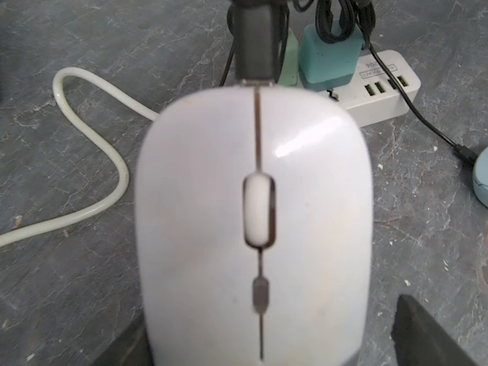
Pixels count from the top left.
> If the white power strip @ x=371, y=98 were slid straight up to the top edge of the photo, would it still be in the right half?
yes
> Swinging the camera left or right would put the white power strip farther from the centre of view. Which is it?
left
